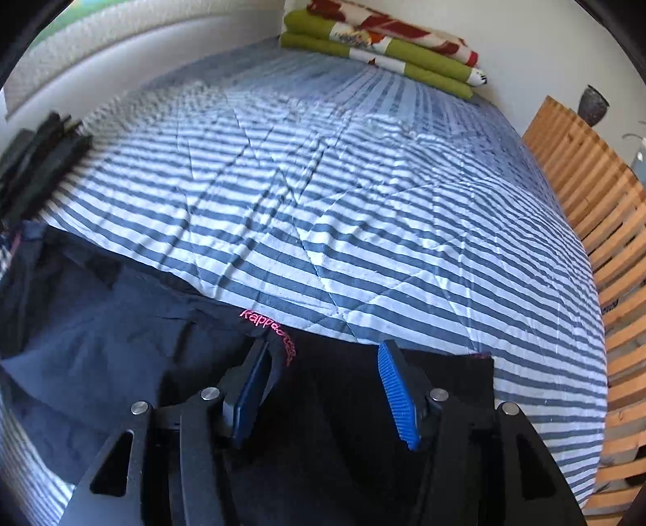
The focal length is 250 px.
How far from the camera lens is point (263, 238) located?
0.234 m

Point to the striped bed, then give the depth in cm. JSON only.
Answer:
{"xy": [364, 201], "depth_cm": 28.0}

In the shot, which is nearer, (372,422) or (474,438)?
(474,438)

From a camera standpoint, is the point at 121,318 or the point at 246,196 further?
the point at 246,196

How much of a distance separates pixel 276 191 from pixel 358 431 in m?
0.243

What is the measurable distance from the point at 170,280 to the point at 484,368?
11.51 inches

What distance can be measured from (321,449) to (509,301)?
25.9 cm

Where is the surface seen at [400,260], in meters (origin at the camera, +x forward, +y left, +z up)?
(0.242, -0.075, 0.003)

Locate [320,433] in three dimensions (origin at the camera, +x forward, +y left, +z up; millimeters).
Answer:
(145, 1, -114)

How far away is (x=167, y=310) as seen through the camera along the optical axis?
0.171 meters

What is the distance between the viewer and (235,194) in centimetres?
26.3

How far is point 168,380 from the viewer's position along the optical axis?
14.1cm

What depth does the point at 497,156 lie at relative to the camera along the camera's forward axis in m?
0.498

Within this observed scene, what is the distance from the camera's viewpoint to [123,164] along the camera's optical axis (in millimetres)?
282

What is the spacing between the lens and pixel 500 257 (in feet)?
0.905

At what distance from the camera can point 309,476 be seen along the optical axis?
0.411 ft

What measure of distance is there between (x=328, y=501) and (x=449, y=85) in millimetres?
1217

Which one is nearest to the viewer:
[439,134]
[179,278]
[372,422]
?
[372,422]
